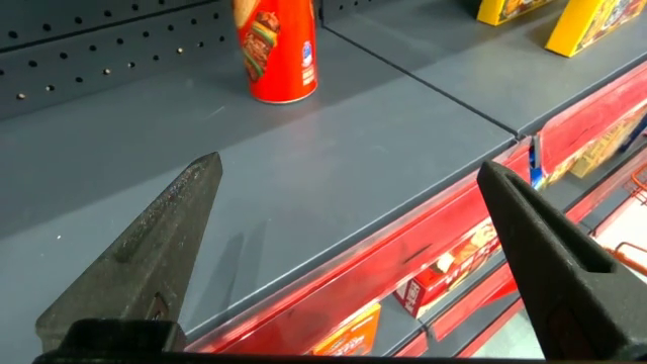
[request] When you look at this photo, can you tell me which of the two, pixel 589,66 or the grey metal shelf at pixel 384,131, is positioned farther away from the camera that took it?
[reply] Pixel 589,66, I'd say.
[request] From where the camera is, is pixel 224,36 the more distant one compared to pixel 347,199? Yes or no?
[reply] yes
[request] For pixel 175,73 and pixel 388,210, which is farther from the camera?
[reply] I think pixel 175,73.
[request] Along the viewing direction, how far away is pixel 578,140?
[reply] It's roughly 31.8 cm from the lens.
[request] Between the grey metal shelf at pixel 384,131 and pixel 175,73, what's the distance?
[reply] Looks like 25.6 cm.
